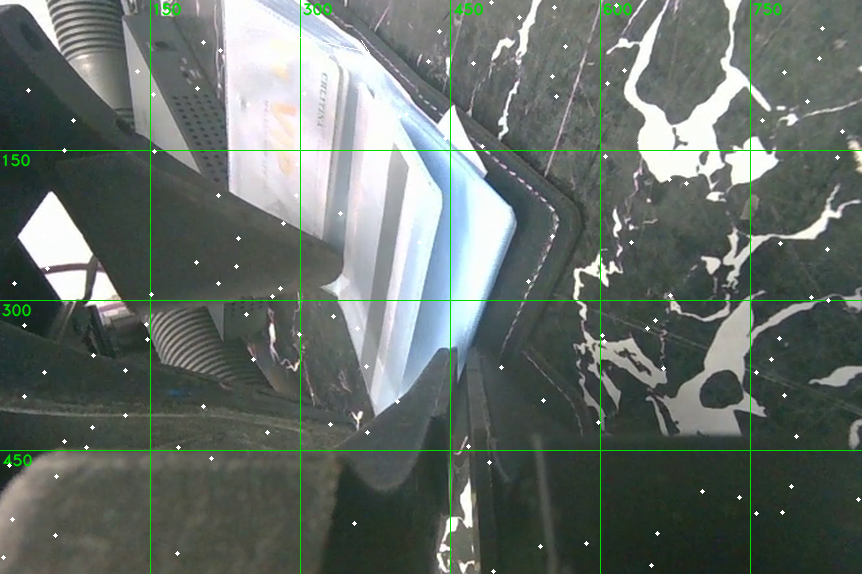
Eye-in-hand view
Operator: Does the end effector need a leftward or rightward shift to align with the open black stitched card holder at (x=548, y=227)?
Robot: right
